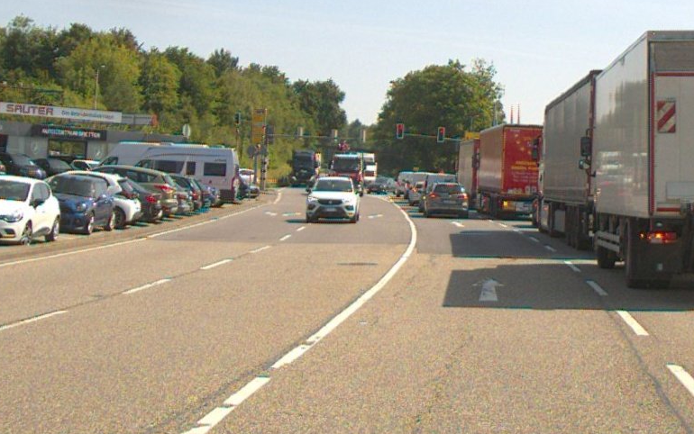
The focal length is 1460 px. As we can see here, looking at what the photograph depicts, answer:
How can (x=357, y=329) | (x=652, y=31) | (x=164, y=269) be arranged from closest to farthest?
(x=357, y=329)
(x=652, y=31)
(x=164, y=269)

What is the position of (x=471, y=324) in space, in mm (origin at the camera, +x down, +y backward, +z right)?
(1162, -16487, 1421)

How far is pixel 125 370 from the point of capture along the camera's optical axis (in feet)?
39.5

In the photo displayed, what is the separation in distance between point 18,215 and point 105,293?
10961mm

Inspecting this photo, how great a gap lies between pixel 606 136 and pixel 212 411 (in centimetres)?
1790

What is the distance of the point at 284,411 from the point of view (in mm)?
10040

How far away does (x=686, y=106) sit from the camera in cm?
2021

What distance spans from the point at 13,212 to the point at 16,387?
21.1 metres

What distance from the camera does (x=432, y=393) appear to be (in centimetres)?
1091

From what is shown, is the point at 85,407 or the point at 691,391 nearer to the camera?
the point at 85,407

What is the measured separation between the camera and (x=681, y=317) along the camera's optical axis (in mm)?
17677

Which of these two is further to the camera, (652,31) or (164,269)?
(164,269)

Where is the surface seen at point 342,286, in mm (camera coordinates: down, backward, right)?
(1014, -22235, -64)

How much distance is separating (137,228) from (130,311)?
23.7 m

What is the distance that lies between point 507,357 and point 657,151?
781 cm

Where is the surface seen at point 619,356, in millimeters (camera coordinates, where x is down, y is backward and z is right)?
(1242, -13623, 2560)

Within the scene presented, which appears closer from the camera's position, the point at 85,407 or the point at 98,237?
the point at 85,407

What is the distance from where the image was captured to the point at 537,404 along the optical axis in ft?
34.5

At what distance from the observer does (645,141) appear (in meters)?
20.4

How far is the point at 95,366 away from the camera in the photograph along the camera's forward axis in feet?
41.1

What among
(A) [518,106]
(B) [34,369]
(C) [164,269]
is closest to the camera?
(B) [34,369]

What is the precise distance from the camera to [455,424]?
9.62 m

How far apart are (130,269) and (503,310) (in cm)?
989
